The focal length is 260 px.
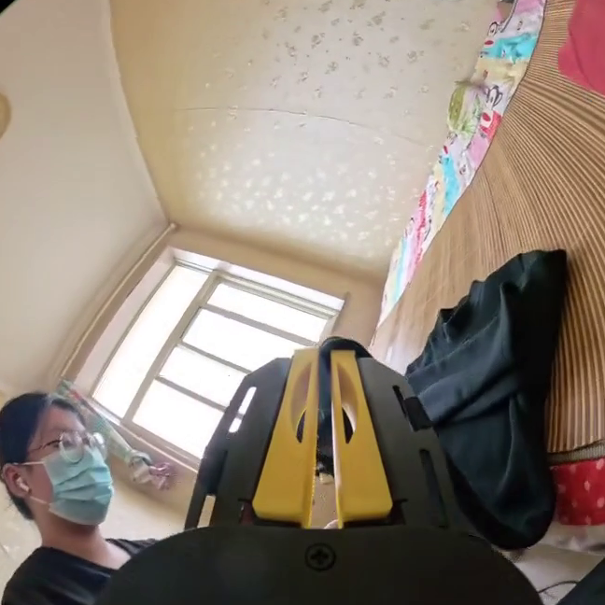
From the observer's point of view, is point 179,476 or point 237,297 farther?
point 237,297

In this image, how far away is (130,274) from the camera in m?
2.828

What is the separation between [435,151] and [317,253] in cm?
152.5

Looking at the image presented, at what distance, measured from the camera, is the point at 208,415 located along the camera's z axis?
2240 millimetres

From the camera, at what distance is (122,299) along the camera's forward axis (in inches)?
105.92

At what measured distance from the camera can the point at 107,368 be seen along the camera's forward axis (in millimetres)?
2498

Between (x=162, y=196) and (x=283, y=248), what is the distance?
167.1 cm

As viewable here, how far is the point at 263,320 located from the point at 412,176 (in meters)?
1.959

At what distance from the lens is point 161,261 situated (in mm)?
3108

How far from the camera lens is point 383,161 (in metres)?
1.741

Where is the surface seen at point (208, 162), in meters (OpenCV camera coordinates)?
(-0.897, -1.373, 2.324)

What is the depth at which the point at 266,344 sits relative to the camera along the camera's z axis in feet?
8.685

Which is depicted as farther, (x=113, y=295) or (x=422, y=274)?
(x=113, y=295)

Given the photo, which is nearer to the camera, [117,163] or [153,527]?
[153,527]

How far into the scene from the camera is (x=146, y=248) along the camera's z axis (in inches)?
120.98

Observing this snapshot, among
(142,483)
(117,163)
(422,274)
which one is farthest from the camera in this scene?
(117,163)

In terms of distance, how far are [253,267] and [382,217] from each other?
1463mm

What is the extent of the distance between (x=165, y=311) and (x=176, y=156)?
1.716 meters

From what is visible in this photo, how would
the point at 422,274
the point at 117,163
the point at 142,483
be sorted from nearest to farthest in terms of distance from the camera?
the point at 422,274
the point at 142,483
the point at 117,163

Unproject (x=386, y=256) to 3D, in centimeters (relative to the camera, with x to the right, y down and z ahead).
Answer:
(77.5, -45.1, 240.5)

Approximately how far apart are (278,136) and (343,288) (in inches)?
60.48

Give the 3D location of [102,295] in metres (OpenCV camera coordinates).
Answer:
(-2.383, -0.191, 2.656)

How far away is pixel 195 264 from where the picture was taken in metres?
3.221
